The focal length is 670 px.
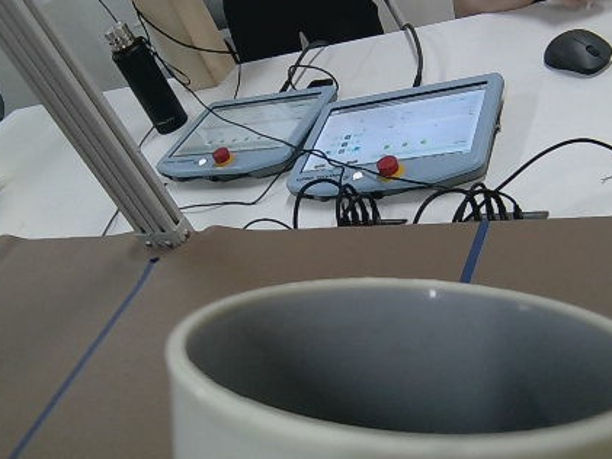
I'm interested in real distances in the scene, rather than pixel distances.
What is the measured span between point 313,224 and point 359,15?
2.832 feet

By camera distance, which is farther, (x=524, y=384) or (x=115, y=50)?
(x=115, y=50)

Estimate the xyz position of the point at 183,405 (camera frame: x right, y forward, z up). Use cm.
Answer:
(-1.8, 9.9, -2.6)

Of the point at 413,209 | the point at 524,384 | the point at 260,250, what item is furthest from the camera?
the point at 413,209

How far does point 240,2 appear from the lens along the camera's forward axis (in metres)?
1.74

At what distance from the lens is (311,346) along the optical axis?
0.15 metres

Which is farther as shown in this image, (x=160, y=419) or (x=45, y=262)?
(x=45, y=262)

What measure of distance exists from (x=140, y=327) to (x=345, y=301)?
62.0 centimetres

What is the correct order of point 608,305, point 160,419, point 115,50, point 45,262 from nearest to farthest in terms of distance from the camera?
point 608,305, point 160,419, point 45,262, point 115,50

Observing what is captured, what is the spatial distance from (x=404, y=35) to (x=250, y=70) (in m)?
0.35

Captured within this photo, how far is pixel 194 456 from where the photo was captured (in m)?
0.10

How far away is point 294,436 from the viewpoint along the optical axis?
0.09m

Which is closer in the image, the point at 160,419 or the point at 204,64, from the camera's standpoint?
the point at 160,419

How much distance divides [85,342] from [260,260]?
0.22m

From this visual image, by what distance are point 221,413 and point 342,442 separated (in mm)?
20

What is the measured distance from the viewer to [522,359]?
140 mm

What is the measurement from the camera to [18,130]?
1.83 m

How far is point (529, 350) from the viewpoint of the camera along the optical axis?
0.14 metres

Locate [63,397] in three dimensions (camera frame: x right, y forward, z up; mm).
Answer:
(-251, 703, -174)

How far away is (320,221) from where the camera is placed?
935 millimetres

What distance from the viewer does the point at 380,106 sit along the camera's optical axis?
3.468ft

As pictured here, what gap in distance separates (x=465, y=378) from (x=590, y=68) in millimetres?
908

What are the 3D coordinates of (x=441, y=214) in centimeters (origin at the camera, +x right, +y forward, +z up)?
(16.8, 82.7, 1.9)
